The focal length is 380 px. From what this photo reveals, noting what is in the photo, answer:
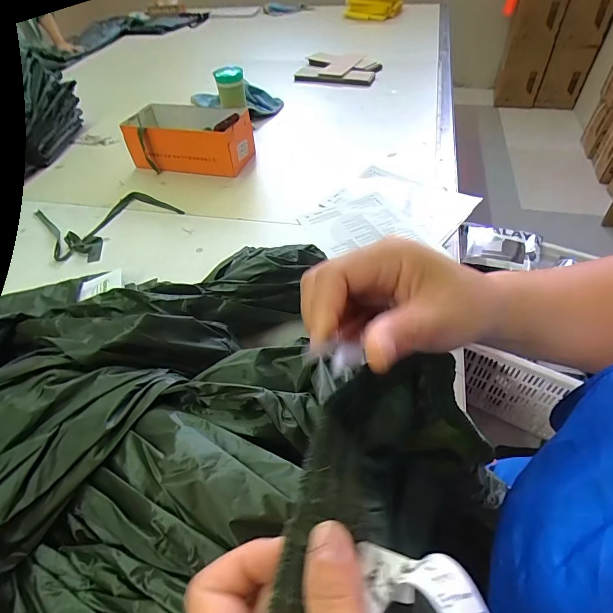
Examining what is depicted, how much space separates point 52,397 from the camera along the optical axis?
38.0cm

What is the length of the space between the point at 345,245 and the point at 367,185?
177 millimetres

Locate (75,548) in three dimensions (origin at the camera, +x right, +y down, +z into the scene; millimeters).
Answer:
(-209, 219, 344)

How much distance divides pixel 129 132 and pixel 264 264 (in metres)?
0.651

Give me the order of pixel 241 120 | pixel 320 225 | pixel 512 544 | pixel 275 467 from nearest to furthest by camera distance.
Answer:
1. pixel 512 544
2. pixel 275 467
3. pixel 320 225
4. pixel 241 120

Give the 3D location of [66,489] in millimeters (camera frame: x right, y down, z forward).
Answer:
(-216, 165, 342)

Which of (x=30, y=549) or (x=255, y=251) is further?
(x=255, y=251)

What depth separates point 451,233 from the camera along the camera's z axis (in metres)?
0.811

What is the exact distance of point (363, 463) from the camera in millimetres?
202

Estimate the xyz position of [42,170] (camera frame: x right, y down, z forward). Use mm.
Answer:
(-724, -373, 1041)

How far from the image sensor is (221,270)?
66.5 cm

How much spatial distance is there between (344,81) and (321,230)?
0.896 meters

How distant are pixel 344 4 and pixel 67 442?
2.231m

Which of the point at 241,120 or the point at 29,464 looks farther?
the point at 241,120

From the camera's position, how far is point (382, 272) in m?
0.193

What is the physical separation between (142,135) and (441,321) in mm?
977

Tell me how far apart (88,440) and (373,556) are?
0.304 metres

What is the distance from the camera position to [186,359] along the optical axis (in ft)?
1.485

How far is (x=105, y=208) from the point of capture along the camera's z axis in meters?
0.897

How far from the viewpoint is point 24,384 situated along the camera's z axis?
392 mm

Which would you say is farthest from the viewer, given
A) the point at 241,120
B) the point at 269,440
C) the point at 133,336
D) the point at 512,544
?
the point at 241,120

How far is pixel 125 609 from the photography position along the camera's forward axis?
0.315 metres

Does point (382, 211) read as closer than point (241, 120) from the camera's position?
Yes
